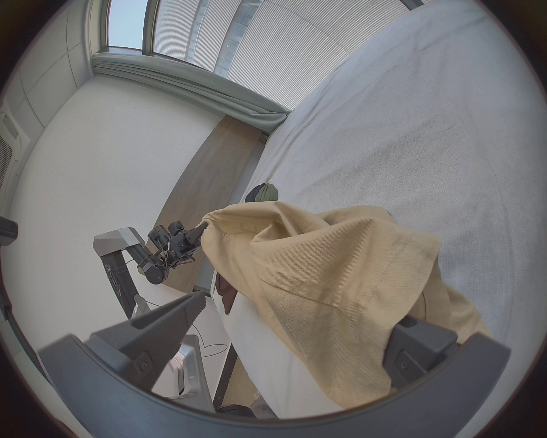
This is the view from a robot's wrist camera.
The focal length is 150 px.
[request] Who's farther from the camera here, the surface at [142, 281] or the surface at [402, 164]?
[reply] The surface at [142, 281].
[request] How far away from the viewer does the surface at [269, 354] sit? No need to be exact.
[reply] ~22 cm.
[request] How far from the surface at [150, 213] is the surface at [330, 186]? No need to be exact.
[reply] ~112 cm.
[request] How much farther from the camera is the surface at [150, 213] than the surface at [330, 186]? No need to be exact.
[reply] ~57 cm.
